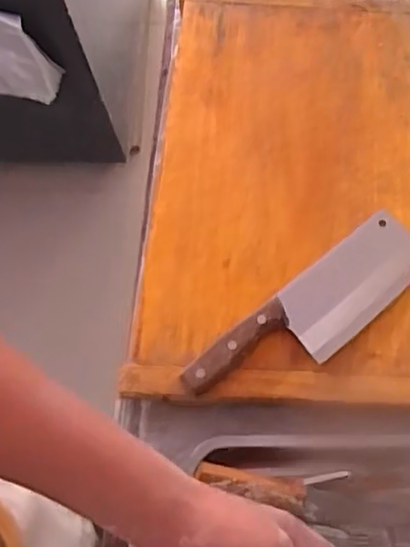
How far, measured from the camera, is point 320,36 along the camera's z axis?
82.1 centimetres

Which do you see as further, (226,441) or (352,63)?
(352,63)

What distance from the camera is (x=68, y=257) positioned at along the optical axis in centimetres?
185.5

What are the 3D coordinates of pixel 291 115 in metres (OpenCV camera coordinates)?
(0.112, -0.208, 0.772)

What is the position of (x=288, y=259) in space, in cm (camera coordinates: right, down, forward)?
(9.8, -1.8, 70.5)

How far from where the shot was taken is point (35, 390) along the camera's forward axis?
1.430 ft

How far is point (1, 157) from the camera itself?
162.7 centimetres

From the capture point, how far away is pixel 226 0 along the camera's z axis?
0.850 meters

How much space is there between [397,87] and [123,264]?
1.167 meters

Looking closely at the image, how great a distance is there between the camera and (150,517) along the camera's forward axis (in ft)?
1.419

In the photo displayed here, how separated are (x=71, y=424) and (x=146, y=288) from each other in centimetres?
28.6

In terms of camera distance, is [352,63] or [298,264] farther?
[352,63]

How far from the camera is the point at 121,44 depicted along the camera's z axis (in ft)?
6.079

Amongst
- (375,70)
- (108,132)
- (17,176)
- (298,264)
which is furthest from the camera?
(17,176)

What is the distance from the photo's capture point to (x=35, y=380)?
43.7cm

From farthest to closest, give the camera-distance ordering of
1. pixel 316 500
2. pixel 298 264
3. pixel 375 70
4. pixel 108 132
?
1. pixel 108 132
2. pixel 375 70
3. pixel 298 264
4. pixel 316 500

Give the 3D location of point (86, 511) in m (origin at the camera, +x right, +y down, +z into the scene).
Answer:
(-0.077, 0.158, 0.449)

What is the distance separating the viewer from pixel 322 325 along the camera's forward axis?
0.654 meters

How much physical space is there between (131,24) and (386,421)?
1593 millimetres

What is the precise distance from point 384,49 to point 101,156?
947 millimetres

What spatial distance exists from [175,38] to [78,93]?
0.596m

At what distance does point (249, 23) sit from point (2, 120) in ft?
2.916

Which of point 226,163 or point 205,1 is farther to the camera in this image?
point 205,1
